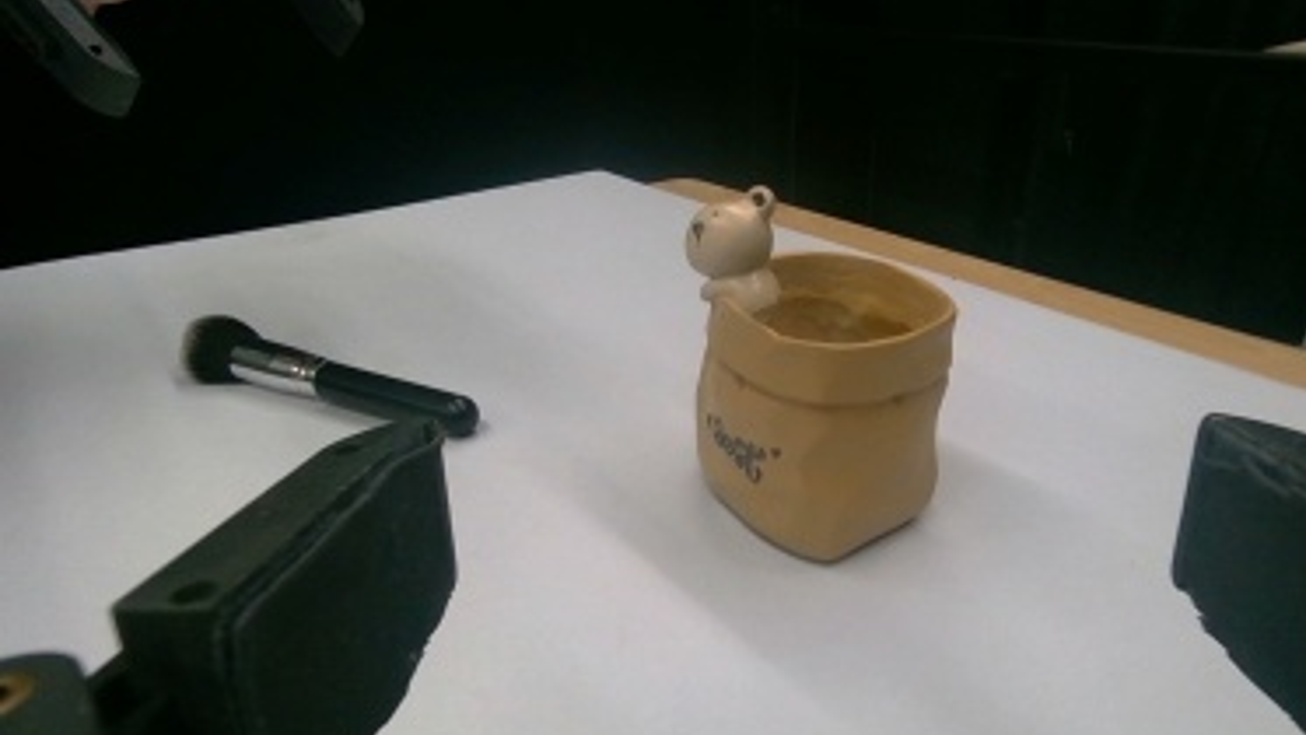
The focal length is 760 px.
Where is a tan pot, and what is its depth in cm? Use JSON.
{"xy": [821, 383], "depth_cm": 20.8}
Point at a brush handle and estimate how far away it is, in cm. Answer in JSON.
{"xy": [369, 393], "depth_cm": 31.5}
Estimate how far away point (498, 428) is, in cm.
31.4
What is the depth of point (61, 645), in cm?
20.9
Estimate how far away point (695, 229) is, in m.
0.230
